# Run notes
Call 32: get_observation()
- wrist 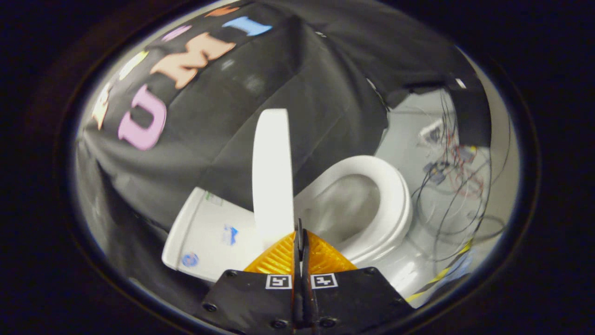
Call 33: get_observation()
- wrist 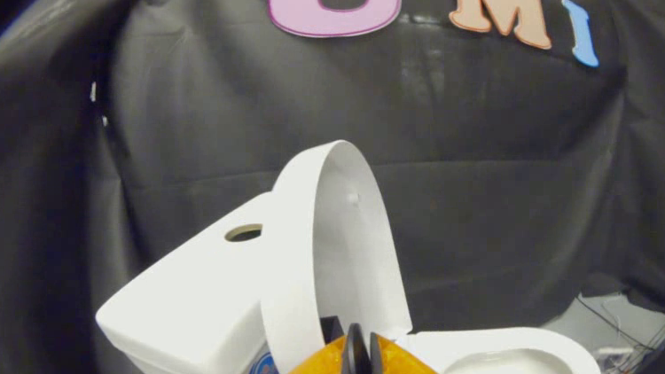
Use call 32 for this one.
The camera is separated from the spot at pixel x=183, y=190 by 543 millimetres.
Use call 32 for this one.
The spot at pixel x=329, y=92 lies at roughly 697 millimetres from the camera.
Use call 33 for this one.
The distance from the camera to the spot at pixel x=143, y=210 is 519 millimetres.
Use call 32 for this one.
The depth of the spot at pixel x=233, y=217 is 430 millimetres.
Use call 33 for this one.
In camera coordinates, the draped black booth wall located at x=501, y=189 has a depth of 660 millimetres.
